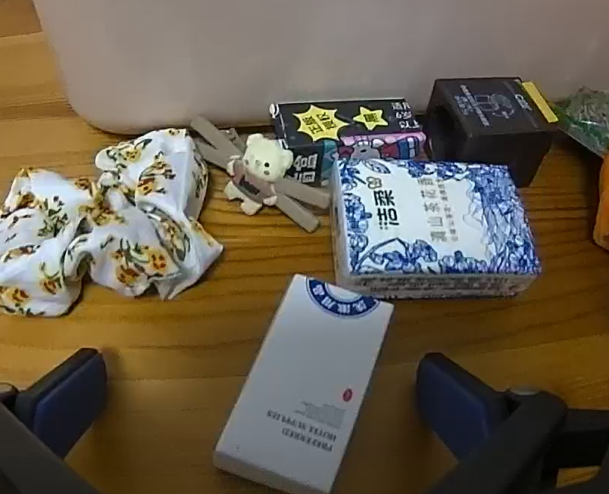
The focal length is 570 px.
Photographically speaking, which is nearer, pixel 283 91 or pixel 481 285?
pixel 481 285

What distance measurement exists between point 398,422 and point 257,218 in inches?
3.38

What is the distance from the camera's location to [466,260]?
167 mm

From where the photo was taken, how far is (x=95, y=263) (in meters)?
0.158

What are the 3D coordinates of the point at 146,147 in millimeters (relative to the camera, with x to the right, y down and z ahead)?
(-56, -35, 193)

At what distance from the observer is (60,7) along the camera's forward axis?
159 millimetres

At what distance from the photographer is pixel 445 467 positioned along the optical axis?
15.0 centimetres

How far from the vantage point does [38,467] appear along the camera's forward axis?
0.070 metres

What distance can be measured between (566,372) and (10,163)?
223 millimetres

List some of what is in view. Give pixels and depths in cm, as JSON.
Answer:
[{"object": "dark box", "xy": [490, 125], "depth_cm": 19.2}, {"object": "blue-white box", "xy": [433, 223], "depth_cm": 17.4}, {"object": "floral cloth", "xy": [104, 223], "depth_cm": 15.7}, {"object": "black starred box", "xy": [338, 128], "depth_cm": 19.6}, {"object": "bear clip", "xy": [263, 174], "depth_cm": 18.8}, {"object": "white box", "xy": [308, 389], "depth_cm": 14.6}]

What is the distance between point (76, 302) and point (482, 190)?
0.140 meters

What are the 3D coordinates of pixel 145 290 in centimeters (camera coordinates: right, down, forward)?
(-5.1, 1.4, 17.7)

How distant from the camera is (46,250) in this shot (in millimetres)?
154

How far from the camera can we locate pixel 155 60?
179 millimetres

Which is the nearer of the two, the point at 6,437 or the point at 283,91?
the point at 6,437

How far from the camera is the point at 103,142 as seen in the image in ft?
0.707

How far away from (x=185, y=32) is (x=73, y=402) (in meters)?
0.119

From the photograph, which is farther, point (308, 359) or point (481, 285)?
point (481, 285)
